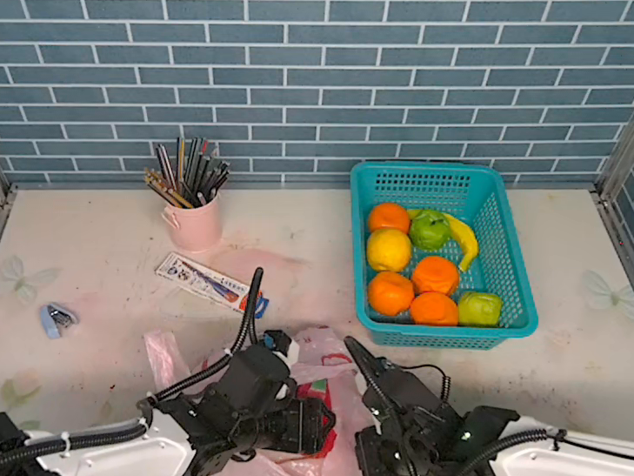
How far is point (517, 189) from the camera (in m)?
1.285
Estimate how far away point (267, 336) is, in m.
0.809
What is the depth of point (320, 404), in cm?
79.3
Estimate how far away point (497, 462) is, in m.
0.594
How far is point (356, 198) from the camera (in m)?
1.089
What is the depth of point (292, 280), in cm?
109.7
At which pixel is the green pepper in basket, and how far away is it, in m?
(430, 227), 1.097 m
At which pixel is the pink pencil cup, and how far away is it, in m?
(193, 230), 1.081 m
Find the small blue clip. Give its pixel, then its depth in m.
(54, 317), 1.025 m
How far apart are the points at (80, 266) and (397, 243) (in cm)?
54.5
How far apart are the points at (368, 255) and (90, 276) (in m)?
0.476
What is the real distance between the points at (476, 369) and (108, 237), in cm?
66.8
